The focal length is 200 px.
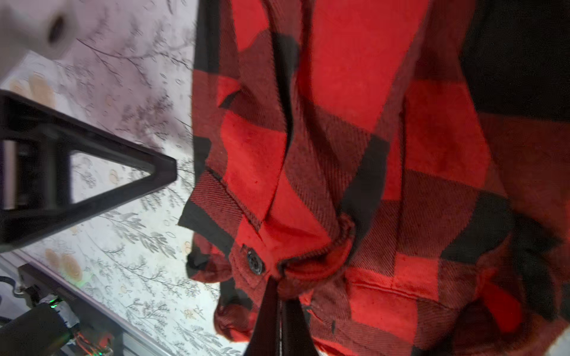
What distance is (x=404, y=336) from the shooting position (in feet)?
0.342

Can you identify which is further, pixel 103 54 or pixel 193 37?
pixel 103 54

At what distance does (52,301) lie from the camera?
252 millimetres

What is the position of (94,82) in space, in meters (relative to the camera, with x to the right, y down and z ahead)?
(-0.163, -0.074, 0.173)

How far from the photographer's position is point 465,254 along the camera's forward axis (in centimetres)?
9.2

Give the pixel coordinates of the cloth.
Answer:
[311,262]

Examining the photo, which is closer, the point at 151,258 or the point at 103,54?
the point at 103,54

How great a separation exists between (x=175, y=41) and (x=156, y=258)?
0.611 ft

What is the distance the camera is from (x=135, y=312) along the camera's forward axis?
241 mm

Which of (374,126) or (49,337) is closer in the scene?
(374,126)

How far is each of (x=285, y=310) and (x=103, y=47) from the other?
22.1 centimetres

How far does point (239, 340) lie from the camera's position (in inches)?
5.77

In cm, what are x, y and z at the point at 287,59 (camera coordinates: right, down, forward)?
(0.2, -4.5, 8.4)

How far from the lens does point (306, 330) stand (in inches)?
2.45

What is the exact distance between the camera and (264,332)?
6.2cm

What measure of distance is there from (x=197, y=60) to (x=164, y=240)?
0.156 m

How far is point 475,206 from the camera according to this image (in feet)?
0.288

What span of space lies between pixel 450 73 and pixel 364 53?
0.130 ft
